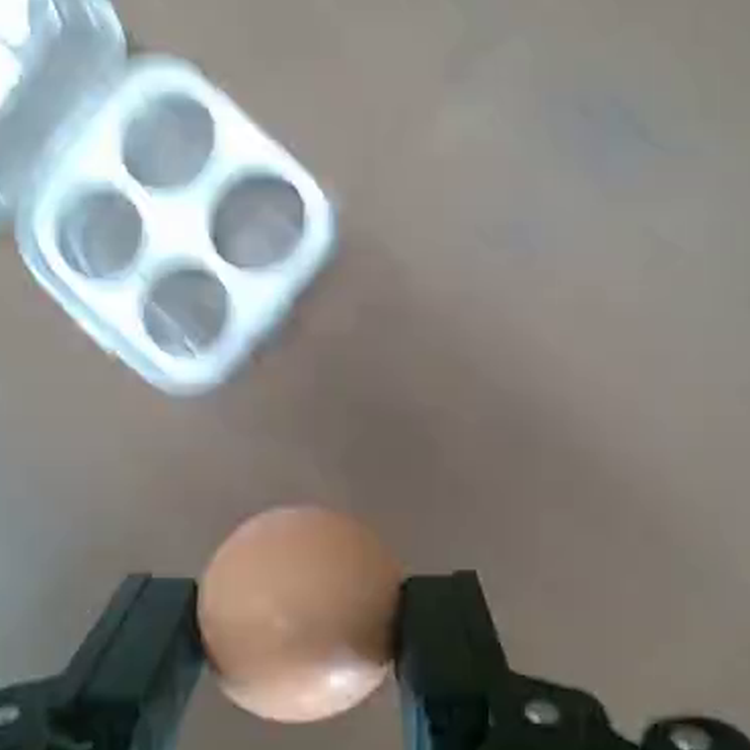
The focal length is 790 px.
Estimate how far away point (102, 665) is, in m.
0.108
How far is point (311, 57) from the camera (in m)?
0.317
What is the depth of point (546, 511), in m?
0.333
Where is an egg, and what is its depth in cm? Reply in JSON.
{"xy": [298, 611], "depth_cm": 12.2}
